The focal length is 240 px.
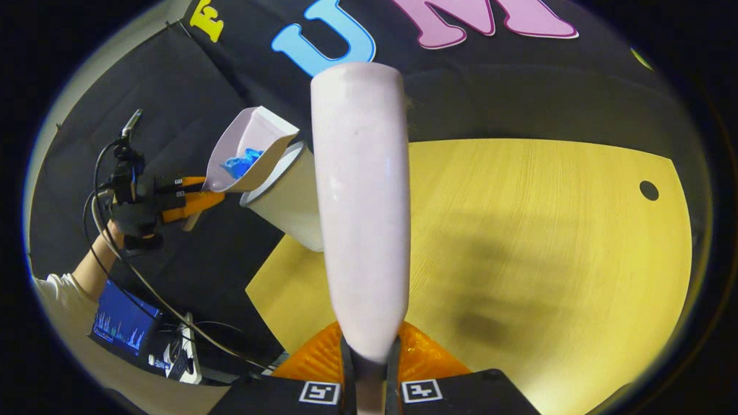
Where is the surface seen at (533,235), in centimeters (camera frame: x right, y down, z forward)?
(21.5, 3.2, 25.5)

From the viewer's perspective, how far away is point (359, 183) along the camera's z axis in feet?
0.276

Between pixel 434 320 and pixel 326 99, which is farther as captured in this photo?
pixel 434 320

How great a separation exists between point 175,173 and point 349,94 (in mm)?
1034

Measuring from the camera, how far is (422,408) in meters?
0.044

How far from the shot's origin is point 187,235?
796 mm

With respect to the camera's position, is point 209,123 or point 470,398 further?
point 209,123

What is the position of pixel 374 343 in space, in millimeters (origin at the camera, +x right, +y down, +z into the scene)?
(3, 69, 90)

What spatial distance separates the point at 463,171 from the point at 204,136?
869mm

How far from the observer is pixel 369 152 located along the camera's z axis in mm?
84

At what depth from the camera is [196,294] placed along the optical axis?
88.2cm

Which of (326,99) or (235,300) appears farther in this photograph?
(235,300)

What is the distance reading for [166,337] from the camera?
87.4cm

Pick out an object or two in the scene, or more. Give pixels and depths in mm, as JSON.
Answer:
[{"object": "broom", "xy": [361, 211], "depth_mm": 85}, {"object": "white garbage bin", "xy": [285, 201], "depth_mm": 401}, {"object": "big yellow desktop", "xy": [549, 247], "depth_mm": 229}]

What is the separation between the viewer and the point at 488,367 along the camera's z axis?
6.87 inches

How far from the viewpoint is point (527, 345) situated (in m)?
0.166

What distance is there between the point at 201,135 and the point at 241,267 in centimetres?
70.5

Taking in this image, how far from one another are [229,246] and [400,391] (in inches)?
42.54
